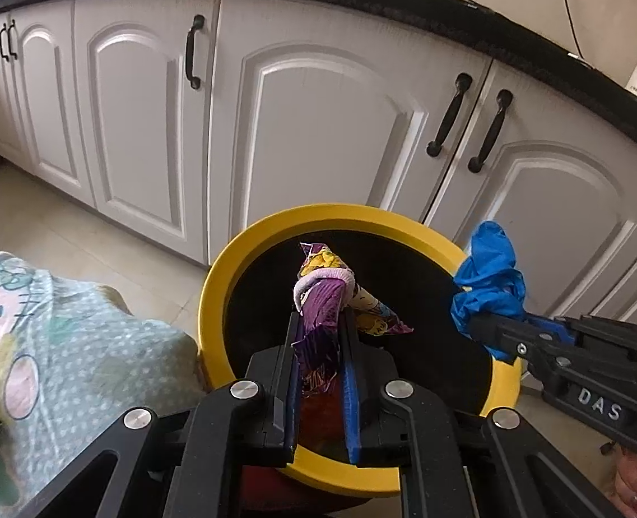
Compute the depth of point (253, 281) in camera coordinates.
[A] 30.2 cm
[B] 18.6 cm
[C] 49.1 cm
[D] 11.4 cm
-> [A]
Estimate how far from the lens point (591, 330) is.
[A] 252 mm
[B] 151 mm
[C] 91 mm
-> [B]
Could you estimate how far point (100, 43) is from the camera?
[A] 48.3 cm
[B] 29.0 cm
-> [A]
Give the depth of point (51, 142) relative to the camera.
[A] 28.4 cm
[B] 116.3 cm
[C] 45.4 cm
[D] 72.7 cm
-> [D]
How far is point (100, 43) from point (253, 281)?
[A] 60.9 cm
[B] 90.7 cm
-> [A]
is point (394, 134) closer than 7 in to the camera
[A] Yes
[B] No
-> [B]
